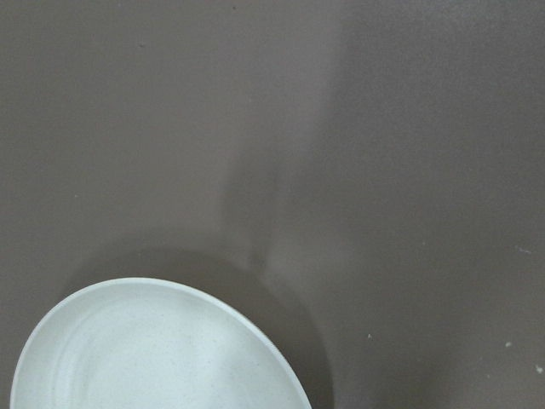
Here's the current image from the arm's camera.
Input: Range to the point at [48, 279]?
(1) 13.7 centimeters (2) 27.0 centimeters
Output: (2) 27.0 centimeters
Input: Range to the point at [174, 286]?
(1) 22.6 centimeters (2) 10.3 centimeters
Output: (1) 22.6 centimeters
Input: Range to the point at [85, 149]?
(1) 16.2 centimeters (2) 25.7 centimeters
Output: (2) 25.7 centimeters
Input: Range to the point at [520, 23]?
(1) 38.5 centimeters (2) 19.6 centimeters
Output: (2) 19.6 centimeters
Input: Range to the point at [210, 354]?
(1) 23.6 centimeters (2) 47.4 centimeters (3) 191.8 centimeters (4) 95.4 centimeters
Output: (1) 23.6 centimeters
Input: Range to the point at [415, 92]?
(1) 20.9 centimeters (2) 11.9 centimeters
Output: (1) 20.9 centimeters
